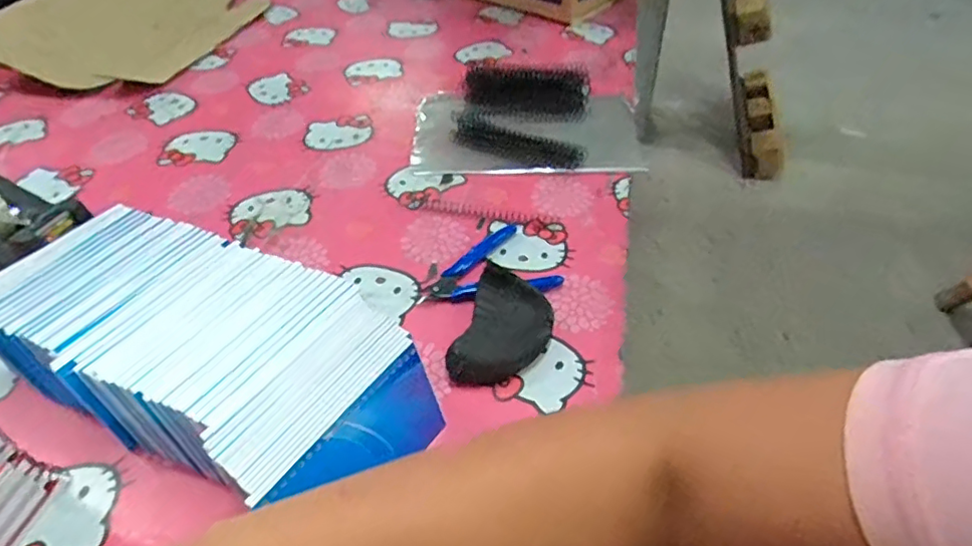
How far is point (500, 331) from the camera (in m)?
0.451
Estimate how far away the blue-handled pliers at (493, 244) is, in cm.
53.0
